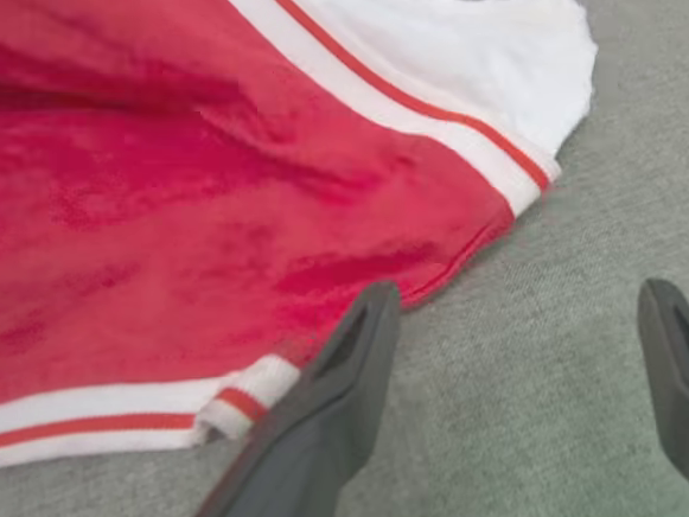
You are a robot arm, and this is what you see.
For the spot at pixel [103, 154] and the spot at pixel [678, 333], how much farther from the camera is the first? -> around 10.4 centimetres
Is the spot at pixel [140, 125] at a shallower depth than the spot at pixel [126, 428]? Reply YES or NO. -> NO
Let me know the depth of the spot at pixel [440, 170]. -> around 16.2 centimetres
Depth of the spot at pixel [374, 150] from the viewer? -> around 17.0 centimetres
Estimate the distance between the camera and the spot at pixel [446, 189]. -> around 16.0 centimetres
